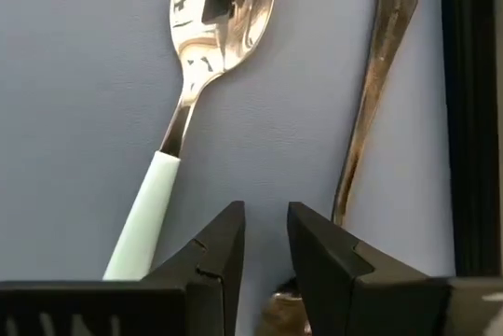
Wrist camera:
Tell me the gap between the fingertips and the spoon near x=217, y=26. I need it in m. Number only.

0.065

